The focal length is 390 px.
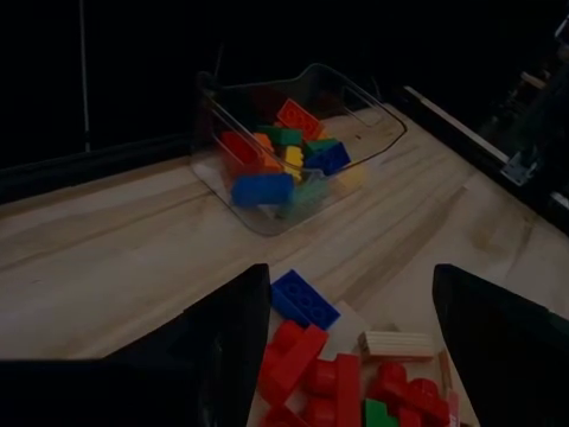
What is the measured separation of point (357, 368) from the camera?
12.20 inches

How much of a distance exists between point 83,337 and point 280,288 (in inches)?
6.27

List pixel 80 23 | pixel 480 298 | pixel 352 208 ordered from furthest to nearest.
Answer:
pixel 80 23, pixel 352 208, pixel 480 298

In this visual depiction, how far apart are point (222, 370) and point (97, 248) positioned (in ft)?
1.05

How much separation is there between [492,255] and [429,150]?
0.947 ft

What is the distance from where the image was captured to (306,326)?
1.133ft

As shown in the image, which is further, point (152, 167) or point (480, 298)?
point (152, 167)

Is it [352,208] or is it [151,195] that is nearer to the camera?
[151,195]

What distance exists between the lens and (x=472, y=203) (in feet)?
2.19

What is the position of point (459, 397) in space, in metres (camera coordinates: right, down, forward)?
(0.171, 0.181, 0.358)

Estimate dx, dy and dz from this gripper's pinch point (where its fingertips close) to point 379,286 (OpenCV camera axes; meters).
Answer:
(0.090, 0.064, 0.328)

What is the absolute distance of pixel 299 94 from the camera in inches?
22.31

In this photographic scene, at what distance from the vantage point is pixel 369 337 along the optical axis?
1.172ft

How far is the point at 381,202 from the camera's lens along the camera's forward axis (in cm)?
56.4

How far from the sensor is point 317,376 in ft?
1.00

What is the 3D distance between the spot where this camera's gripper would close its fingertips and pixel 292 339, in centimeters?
23.3

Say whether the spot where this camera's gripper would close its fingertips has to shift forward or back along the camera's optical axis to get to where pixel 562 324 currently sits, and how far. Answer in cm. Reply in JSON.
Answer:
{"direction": "back", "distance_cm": 4.3}

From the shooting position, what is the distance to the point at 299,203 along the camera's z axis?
17.35 inches

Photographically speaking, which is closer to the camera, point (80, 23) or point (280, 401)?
point (280, 401)

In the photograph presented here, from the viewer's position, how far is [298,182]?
427 mm

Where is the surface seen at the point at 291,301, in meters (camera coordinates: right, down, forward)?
(0.007, 0.081, 0.352)

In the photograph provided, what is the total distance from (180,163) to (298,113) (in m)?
0.18

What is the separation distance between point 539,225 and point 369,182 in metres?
0.39

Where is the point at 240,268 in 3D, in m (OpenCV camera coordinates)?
(-0.043, 0.055, 0.388)

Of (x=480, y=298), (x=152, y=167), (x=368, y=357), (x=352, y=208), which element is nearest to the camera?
(x=480, y=298)

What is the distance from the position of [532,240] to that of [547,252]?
31 millimetres

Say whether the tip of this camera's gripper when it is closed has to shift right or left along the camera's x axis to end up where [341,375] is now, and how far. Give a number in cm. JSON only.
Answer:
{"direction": "right", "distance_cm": 2.6}
